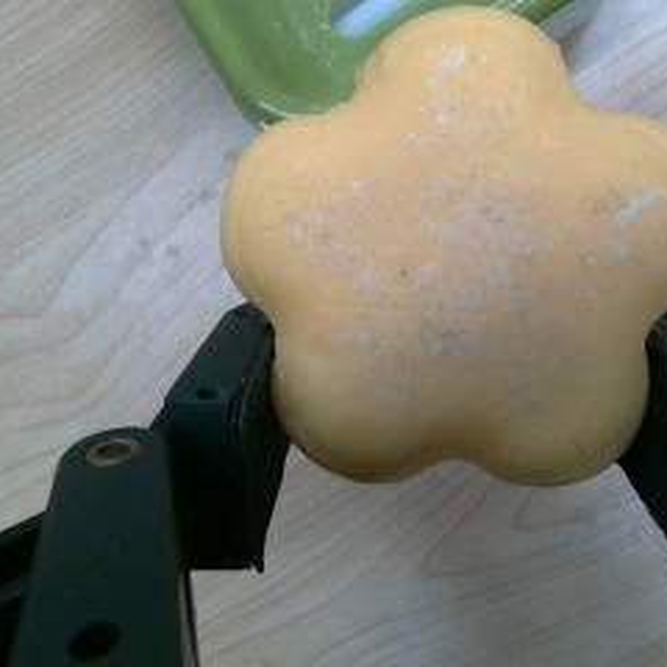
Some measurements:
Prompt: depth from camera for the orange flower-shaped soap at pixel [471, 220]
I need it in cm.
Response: It's roughly 7.4 cm from the lens.

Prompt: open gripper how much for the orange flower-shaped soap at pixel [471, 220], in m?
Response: Somewhere near 0.063 m.

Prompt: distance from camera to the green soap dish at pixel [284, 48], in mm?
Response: 141 mm.

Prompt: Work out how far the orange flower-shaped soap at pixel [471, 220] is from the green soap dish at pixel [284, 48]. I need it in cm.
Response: Looks like 9.2 cm.

